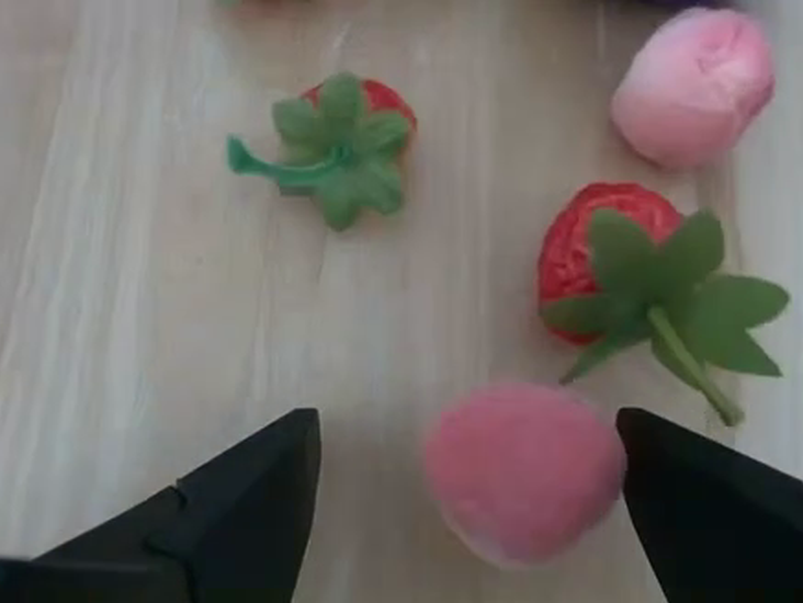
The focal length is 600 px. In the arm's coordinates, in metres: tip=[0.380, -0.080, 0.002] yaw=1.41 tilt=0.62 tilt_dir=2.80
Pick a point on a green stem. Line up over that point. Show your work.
Green stem: at (291, 175)
Going straight down, the gripper lands at: (471, 440)
Gap right in the image: about -0.034 m
Gap up in the image: about 0.048 m
Image right, in the arm's axes = (cos(yaw), sin(yaw)) = (cos(1.41), sin(1.41)) = (0.160, 0.987)
Image up, in the arm's axes = (-sin(yaw), cos(yaw)) = (-0.987, 0.160)
Move = gap right * image right + gap up * image up = -0.034 * (0.160, 0.987) + 0.048 * (-0.987, 0.160) = (-0.053, -0.026) m
Goal = tip + move = (0.380, -0.080) + (-0.053, -0.026) = (0.327, -0.106) m
Distance to move = sqrt((-0.053)^2 + (-0.026)^2) = 0.059 m
Already lined up (within 0.02 m)? 0.059 >= 0.02, so no
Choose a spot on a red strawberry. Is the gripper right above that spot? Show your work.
Red strawberry: at (565, 258)
Going straight down, the gripper lands at: (471, 440)
Gap right in the image: about 0.014 m
Gap up in the image: about 0.030 m
Image right, in the arm's axes = (cos(yaw), sin(yaw)) = (cos(1.41), sin(1.41)) = (0.160, 0.987)
Image up, in the arm's axes = (-sin(yaw), cos(yaw)) = (-0.987, 0.160)
Move = gap right * image right + gap up * image up = 0.014 * (0.160, 0.987) + 0.030 * (-0.987, 0.160) = (-0.027, 0.019) m
Goal = tip + move = (0.380, -0.080) + (-0.027, 0.019) = (0.353, -0.061) m
Distance to move = sqrt((-0.027)^2 + 0.019^2) = 0.033 m
Lined up (within 0.02 m)? 0.033 >= 0.02, so no
